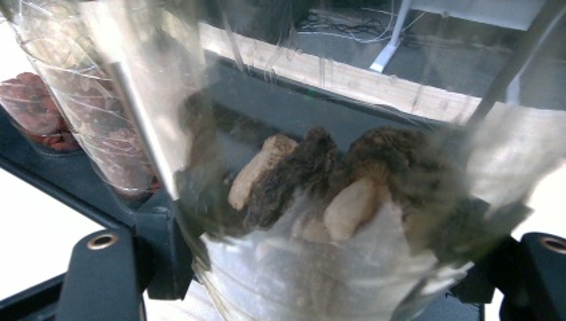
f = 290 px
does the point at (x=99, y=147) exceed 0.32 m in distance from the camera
nope
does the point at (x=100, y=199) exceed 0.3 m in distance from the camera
nope
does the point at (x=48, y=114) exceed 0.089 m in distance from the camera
yep
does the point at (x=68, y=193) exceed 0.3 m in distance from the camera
nope
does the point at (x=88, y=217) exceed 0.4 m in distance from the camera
nope
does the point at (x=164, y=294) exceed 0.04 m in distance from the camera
yep
